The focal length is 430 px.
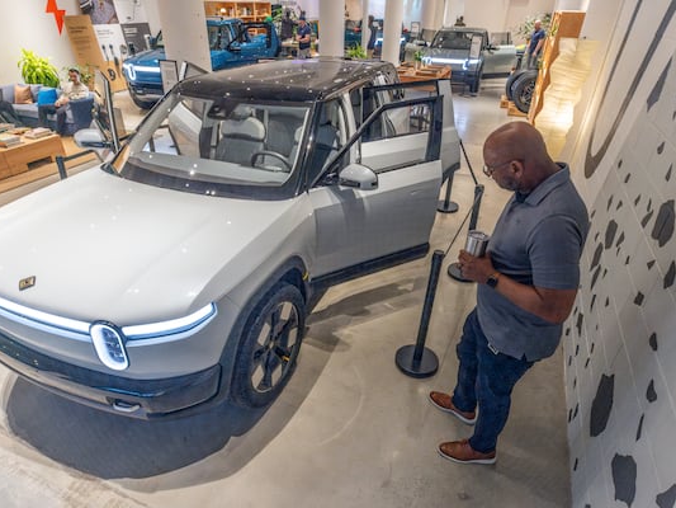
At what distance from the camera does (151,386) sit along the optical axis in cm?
169

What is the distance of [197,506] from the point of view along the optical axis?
1858 mm

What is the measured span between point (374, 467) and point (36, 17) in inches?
445

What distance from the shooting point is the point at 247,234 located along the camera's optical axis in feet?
6.27

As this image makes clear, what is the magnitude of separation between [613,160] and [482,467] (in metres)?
2.13

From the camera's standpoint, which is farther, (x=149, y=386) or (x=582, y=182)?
(x=582, y=182)

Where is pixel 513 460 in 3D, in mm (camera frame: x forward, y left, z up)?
(2099, -852, -1005)

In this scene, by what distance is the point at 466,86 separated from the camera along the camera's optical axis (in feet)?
38.6

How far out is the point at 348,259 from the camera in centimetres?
267

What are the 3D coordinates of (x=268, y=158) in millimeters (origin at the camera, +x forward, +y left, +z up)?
(2496, 412, 564)

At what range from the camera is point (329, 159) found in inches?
101

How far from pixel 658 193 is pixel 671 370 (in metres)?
0.91

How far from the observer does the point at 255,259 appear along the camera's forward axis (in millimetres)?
1872

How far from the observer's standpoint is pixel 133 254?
1773mm

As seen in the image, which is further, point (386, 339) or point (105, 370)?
point (386, 339)

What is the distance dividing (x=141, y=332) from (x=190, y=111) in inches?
67.4

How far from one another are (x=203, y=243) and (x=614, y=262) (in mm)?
2063

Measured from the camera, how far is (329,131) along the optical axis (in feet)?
8.35

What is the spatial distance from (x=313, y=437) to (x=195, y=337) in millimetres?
900

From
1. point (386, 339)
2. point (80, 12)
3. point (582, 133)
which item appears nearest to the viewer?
point (386, 339)

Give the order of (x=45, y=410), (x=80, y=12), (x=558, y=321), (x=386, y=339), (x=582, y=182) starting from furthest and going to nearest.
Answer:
(x=80, y=12) → (x=582, y=182) → (x=386, y=339) → (x=45, y=410) → (x=558, y=321)

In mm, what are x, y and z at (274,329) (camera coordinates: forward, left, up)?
(2182, 328, -388)

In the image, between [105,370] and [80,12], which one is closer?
[105,370]
